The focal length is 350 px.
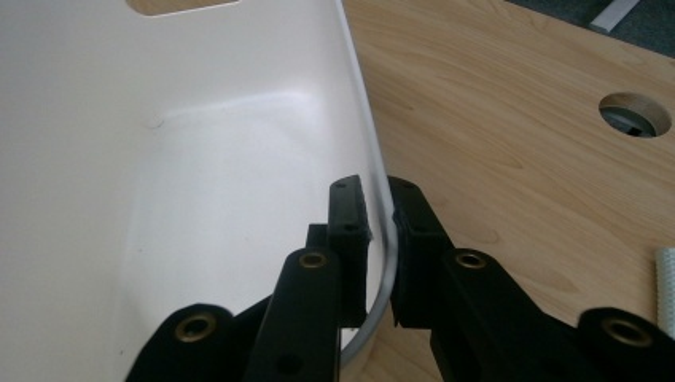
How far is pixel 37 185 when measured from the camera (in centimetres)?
19.8

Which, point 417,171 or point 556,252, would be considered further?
point 417,171

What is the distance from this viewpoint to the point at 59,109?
0.722 ft

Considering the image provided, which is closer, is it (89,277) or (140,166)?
(89,277)

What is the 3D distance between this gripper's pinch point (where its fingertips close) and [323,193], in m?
0.131

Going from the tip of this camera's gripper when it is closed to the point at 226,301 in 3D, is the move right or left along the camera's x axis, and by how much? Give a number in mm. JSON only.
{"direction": "left", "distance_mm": 77}

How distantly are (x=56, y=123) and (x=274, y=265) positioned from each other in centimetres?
16.5

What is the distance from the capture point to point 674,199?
234mm

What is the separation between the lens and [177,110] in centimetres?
29.1

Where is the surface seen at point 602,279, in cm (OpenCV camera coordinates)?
(16.4, 5.4, 21.1)

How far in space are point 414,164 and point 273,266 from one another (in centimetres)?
13.0

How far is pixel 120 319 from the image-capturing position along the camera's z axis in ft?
0.706

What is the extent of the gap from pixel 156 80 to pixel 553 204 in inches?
12.23

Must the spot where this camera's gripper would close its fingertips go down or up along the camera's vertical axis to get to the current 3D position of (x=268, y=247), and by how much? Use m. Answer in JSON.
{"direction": "down", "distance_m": 0.029}

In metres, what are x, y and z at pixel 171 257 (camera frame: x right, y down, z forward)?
(-0.113, 0.045, 0.235)

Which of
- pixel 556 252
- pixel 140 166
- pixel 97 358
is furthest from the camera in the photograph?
pixel 140 166

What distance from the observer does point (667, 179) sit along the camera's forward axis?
24.2 cm

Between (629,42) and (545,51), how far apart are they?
4.162 feet

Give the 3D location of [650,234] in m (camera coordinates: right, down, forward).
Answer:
(0.204, 0.028, 0.223)

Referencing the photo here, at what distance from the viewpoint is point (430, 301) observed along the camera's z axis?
79 mm

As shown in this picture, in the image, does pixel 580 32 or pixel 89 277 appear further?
pixel 580 32

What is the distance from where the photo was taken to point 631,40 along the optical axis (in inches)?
47.28

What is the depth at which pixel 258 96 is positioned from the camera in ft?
0.950

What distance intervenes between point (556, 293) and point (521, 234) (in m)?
0.041

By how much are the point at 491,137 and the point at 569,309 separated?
13.4 cm

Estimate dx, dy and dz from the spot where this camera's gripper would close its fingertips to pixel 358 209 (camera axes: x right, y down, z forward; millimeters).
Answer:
(-3, -4, -25)

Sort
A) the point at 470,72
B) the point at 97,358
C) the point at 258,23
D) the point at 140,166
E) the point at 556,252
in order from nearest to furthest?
the point at 97,358 < the point at 556,252 < the point at 258,23 < the point at 140,166 < the point at 470,72
